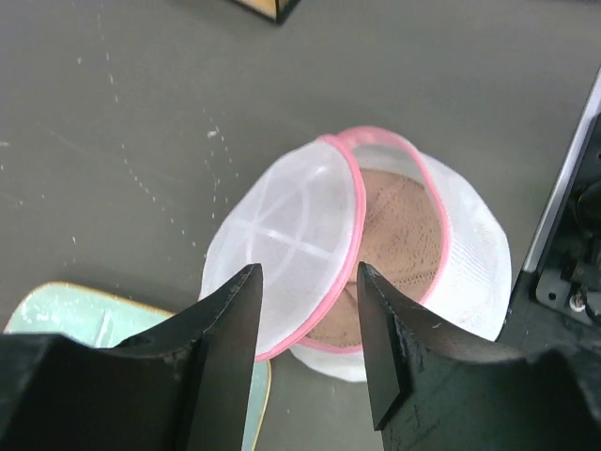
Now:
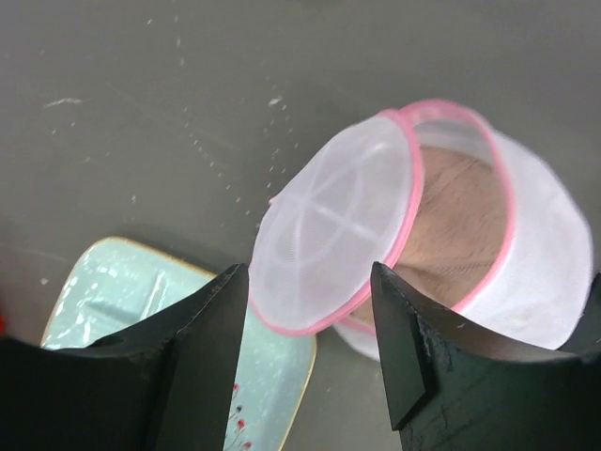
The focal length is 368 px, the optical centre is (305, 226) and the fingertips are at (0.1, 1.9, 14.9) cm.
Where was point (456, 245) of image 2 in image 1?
[400, 259]
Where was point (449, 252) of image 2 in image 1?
[394, 265]
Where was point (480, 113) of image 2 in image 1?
[407, 138]
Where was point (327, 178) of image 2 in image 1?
[273, 203]
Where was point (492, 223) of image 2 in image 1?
[429, 235]
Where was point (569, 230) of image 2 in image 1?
[490, 238]
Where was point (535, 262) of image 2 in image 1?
[467, 269]
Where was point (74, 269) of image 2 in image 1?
[12, 320]
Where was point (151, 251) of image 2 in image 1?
[96, 293]
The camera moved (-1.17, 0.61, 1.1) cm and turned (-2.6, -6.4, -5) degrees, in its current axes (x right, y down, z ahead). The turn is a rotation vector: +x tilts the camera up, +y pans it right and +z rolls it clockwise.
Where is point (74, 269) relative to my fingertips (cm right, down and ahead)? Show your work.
Same point in image 1: (12, 320)
Lens distortion: small
Corrected for the turn = (12, 320) rotated by (2.6, 6.4, 5) degrees = (70, 274)
Shift in y = 274 - 269 = 5 px, too small to triangulate
Depth by eye ≈ 31.1 cm
Right of the camera ≈ -19.7 cm
Down from the camera ≈ 3.7 cm
Offset = (right, down, depth) - fingertips = (-19.7, 3.7, 31.1) - (0.1, 1.9, 14.9) = (-19.8, 1.8, 16.2) cm
Would the fingertips close on that exact spot? no
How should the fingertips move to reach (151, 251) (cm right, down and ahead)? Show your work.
Same point in image 1: (96, 293)
Lens distortion: small
Corrected for the turn = (96, 293) rotated by (2.6, 6.4, 5) degrees = (144, 257)
Shift in x = 144 - 151 = -7 px, too small to triangulate
Depth by eye ≈ 30.5 cm
Right of the camera = (x - centre x) × depth / focal length = (151 - 305) × 30.5 / 368 = -12.8 cm
Down from the camera = (y - centre y) × depth / focal length = (251 - 226) × 30.5 / 368 = 2.1 cm
Offset = (right, down, depth) - fingertips = (-12.8, 2.1, 30.5) - (0.1, 1.9, 14.9) = (-12.9, 0.2, 15.6) cm
Would the fingertips close on that exact spot? no
